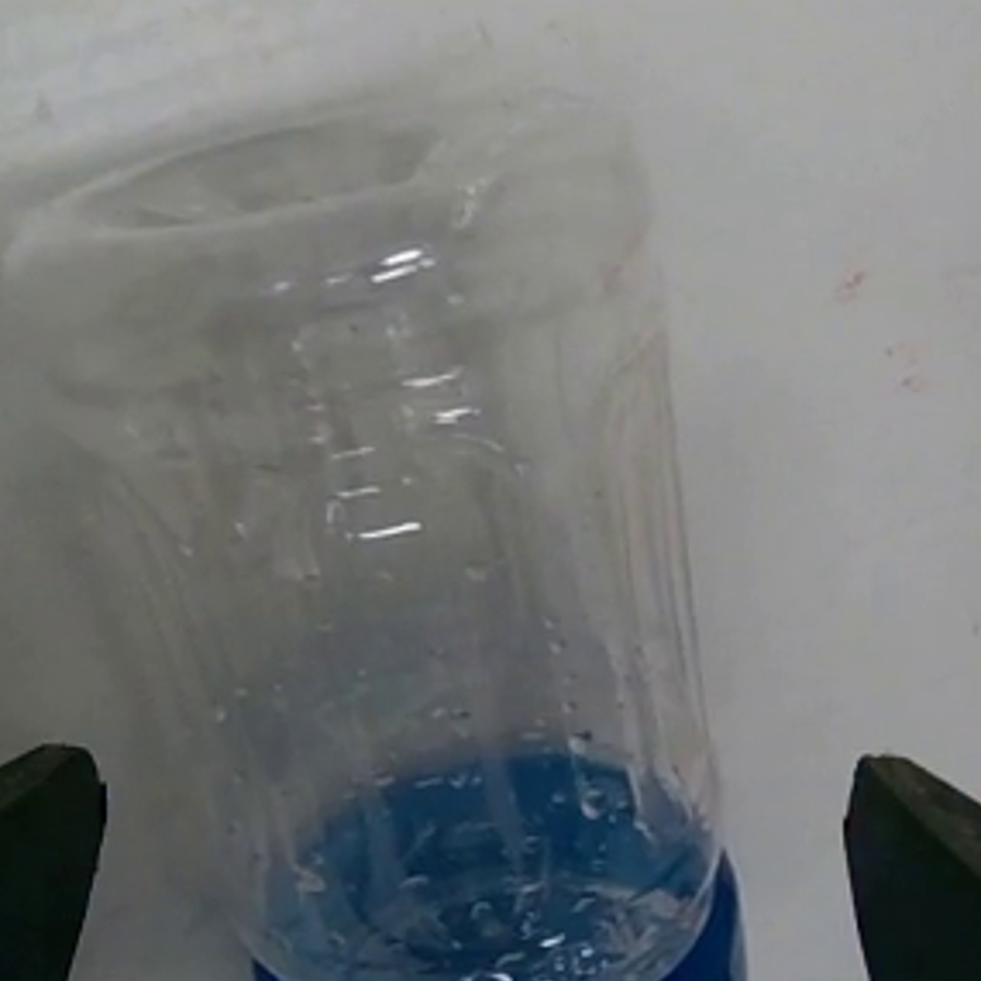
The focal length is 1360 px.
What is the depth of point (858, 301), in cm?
20.6
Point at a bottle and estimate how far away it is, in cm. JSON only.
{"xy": [352, 356], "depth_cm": 17.4}
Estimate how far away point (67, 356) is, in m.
0.159
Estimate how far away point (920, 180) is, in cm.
20.3
